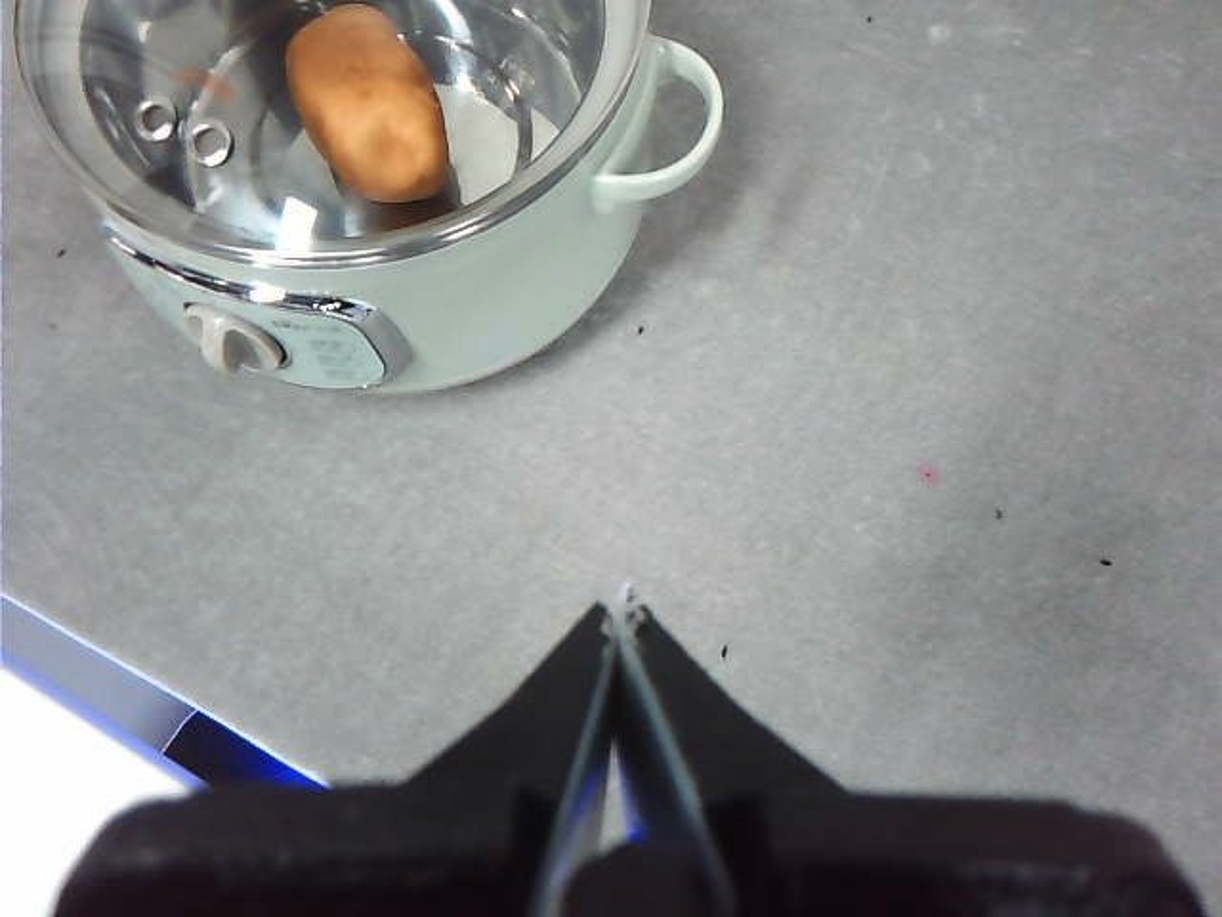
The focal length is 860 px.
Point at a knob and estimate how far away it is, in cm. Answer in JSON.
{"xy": [231, 342], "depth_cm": 33.4}
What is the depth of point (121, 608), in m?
0.394
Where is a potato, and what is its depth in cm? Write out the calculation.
Location: (363, 90)
Endpoints: (312, 137), (430, 78)
Size in pixels = √((430 - 312)² + (137 - 78)²) = 132 px
True size ≈ 5.4 cm
Distance = focal length · true size / size in pixels = 860 · 5.4 / 132 = 35.2 cm
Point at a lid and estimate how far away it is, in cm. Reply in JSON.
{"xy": [163, 100], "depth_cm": 36.7}
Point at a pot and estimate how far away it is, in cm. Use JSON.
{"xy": [298, 281], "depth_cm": 30.7}
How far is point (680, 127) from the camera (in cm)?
48.1
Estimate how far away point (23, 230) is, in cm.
45.2
